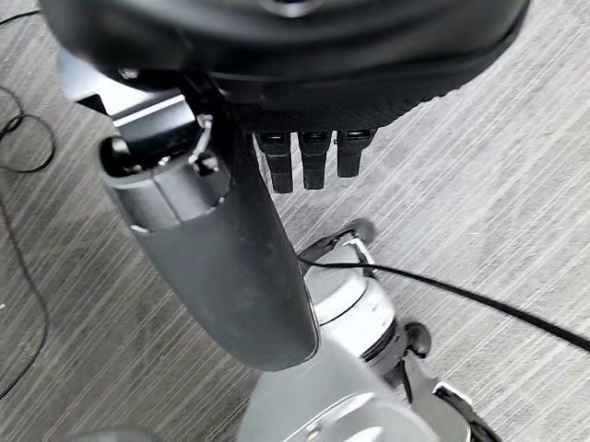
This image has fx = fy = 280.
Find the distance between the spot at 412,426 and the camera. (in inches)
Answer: The camera is 6.4 in from the spot at 412,426.
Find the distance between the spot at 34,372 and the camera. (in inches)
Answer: The camera is 27.6 in from the spot at 34,372.
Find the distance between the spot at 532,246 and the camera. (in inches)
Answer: The camera is 21.4 in from the spot at 532,246.
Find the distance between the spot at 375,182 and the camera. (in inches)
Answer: The camera is 22.6 in from the spot at 375,182.
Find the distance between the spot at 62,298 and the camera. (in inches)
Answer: The camera is 26.7 in from the spot at 62,298.
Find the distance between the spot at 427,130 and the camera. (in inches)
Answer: The camera is 22.0 in from the spot at 427,130.
